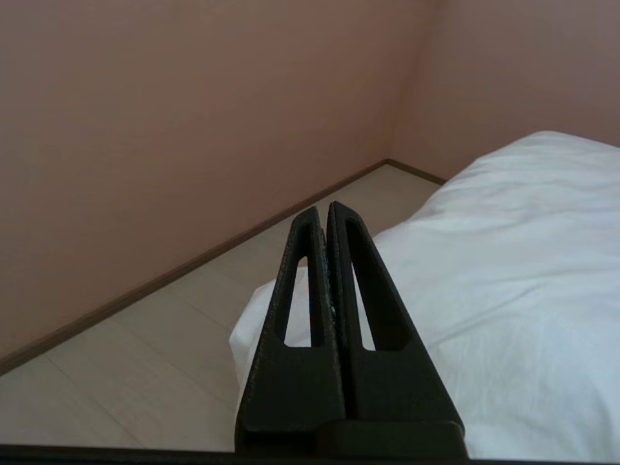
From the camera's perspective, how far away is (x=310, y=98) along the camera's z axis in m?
1.62

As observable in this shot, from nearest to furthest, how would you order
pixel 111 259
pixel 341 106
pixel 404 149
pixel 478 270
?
pixel 478 270 < pixel 111 259 < pixel 341 106 < pixel 404 149

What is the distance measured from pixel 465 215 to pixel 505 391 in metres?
0.33

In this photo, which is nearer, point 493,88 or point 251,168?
point 251,168

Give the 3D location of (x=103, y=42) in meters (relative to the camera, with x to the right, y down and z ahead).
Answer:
(-0.418, -0.385, 0.829)

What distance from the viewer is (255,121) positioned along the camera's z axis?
1380 millimetres

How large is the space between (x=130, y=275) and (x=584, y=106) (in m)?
2.26

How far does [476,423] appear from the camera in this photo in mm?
525

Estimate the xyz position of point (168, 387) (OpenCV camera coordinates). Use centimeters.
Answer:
(-34.8, 38.1, 100.4)

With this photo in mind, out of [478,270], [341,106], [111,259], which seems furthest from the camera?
[341,106]

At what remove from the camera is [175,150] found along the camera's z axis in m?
1.12

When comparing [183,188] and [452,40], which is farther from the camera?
[452,40]

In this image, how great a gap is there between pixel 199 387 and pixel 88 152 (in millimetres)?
616

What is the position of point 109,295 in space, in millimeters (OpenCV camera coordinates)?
(-555, 174, 1128)

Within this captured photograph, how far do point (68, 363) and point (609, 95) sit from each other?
2520 mm

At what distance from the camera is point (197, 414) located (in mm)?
962

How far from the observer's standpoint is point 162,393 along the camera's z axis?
99.0 centimetres

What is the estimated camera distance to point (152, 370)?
1.04 metres

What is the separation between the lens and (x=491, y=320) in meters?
0.57

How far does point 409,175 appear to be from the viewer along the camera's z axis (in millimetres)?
2656

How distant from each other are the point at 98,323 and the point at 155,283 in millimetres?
207

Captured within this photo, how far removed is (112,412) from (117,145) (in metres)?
0.61

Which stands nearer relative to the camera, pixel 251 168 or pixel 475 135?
pixel 251 168
